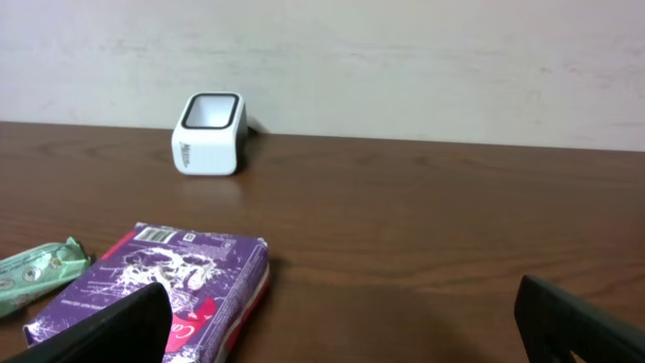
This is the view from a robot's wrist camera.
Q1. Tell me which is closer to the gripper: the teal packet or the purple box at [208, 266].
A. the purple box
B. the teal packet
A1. A. the purple box

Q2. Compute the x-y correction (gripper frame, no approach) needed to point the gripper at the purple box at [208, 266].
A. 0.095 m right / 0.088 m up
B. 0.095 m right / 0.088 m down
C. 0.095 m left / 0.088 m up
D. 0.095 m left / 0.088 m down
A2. D. 0.095 m left / 0.088 m down

